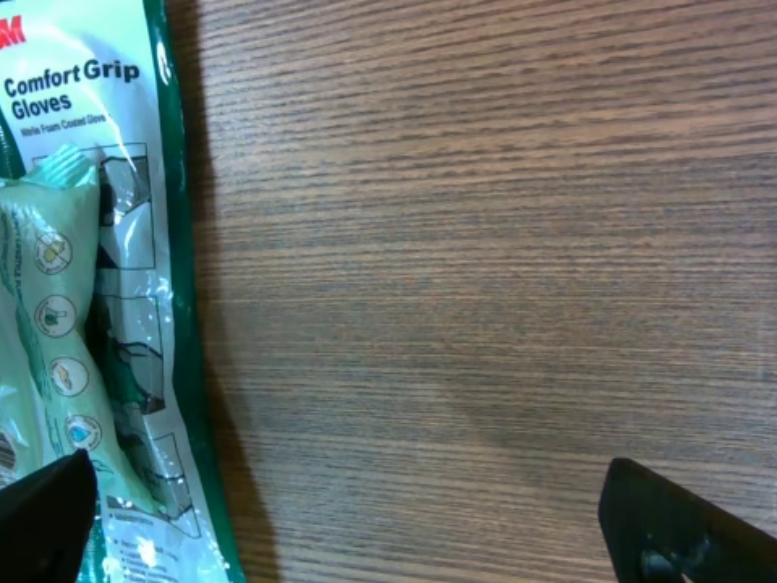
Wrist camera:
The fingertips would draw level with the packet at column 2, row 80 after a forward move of 4.2 inches.
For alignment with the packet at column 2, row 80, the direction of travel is left.
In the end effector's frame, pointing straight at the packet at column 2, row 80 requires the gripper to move up.
